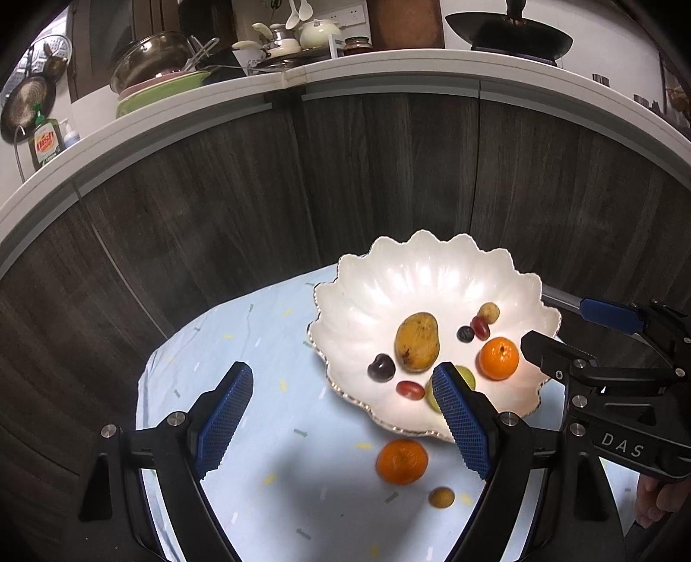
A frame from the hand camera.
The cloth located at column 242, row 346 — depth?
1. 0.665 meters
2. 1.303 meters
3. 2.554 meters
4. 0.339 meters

4. 0.339 meters

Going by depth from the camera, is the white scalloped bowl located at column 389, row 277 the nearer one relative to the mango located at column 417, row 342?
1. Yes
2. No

2. No

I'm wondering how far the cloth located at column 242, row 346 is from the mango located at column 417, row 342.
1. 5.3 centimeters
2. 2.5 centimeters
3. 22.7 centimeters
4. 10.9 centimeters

3. 22.7 centimeters

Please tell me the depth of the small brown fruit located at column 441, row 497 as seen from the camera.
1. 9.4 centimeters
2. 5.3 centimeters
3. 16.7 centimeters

3. 16.7 centimeters

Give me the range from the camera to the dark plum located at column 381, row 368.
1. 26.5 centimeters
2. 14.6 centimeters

1. 26.5 centimeters

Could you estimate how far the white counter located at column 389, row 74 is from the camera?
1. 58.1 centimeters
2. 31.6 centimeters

2. 31.6 centimeters

